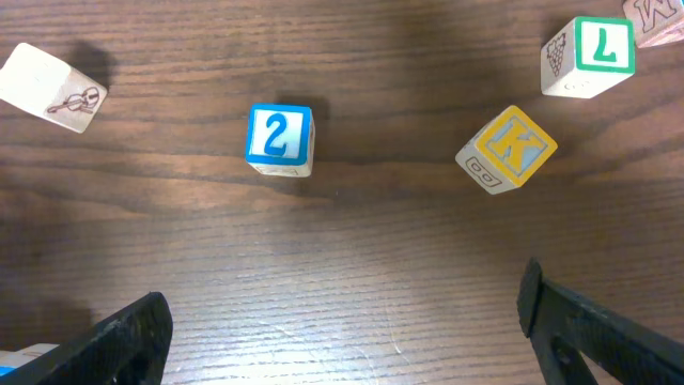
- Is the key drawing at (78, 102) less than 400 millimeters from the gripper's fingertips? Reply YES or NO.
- YES.
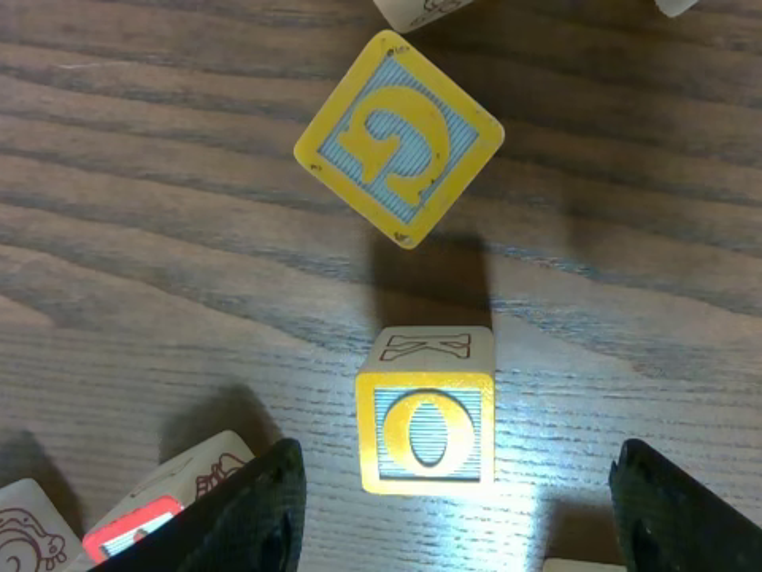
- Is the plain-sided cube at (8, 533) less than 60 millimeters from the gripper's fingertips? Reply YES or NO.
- NO.
